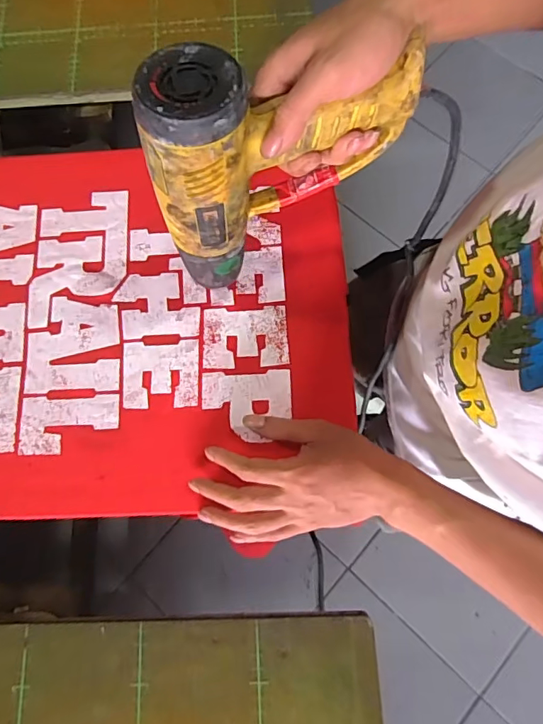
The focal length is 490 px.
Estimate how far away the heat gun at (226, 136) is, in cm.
38.0
